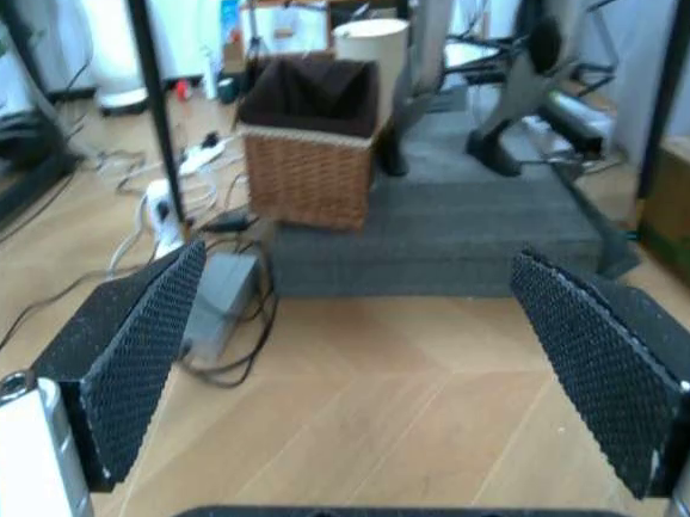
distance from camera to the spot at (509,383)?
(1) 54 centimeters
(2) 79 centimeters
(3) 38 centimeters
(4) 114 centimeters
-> 2
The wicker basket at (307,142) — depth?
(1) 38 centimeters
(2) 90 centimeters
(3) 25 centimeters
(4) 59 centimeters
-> 2
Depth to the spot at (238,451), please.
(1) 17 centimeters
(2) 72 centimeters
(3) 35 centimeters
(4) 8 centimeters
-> 2
